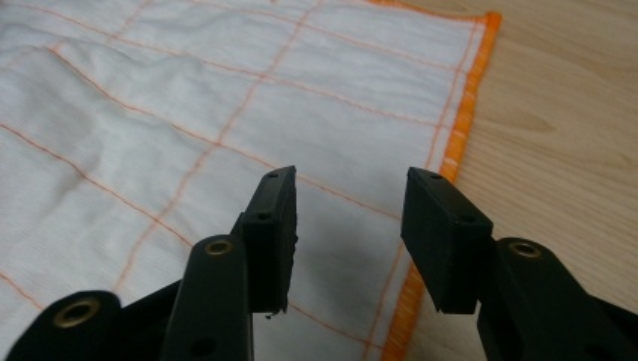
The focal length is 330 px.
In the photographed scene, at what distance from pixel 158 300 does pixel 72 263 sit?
0.268ft

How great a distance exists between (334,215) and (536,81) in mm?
126

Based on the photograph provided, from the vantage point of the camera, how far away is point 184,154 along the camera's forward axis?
143mm

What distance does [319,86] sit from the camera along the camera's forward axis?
0.534 ft

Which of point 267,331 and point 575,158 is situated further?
point 575,158

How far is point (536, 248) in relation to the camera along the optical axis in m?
0.066

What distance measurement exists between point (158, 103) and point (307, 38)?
0.282 feet

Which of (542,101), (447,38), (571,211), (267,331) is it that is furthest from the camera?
(447,38)

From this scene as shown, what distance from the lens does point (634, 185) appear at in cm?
13.4

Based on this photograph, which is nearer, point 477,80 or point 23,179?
point 23,179

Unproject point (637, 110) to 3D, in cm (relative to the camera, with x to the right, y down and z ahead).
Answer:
(15.0, -3.3, 15.4)

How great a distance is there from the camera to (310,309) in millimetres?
111

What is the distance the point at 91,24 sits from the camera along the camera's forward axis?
0.190 m

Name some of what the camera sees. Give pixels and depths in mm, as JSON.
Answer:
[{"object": "cloth", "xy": [188, 113], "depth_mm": 155}]

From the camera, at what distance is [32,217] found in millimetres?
129

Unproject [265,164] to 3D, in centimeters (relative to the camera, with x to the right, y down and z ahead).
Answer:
(-2.3, -0.7, 14.0)

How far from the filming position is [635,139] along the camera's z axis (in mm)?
146
